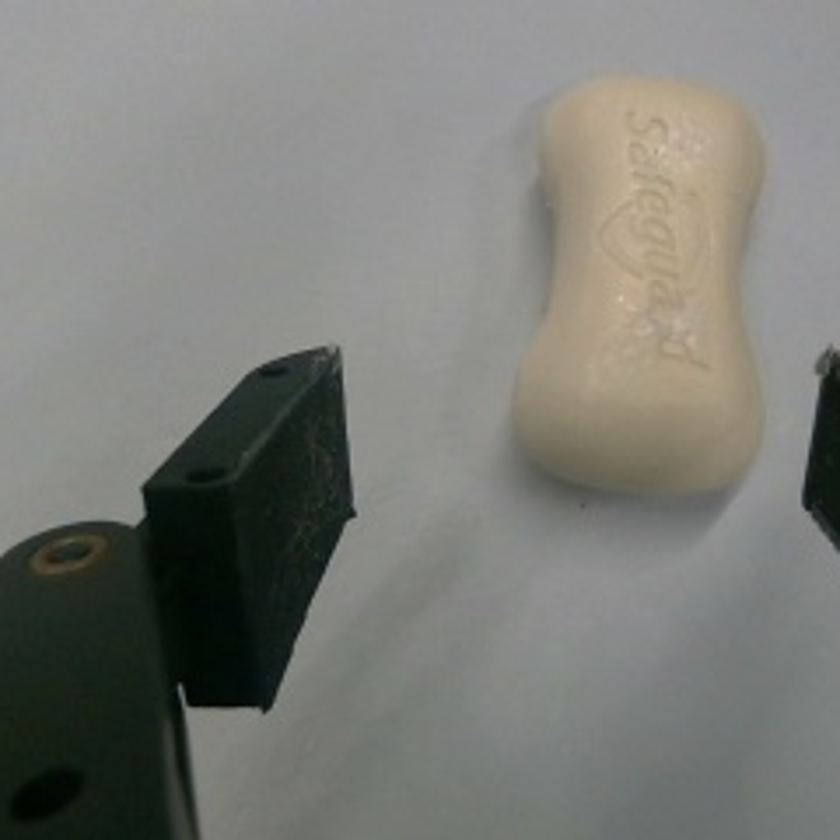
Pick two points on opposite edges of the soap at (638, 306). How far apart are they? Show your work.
True size: about 9.1 cm
Endpoints: (636, 491), (641, 78)
Size in pixels = sqrt((641 - 636)^2 + (491 - 78)^2) = 413 px
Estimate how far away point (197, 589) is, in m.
0.07
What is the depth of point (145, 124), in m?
0.18
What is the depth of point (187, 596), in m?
0.07
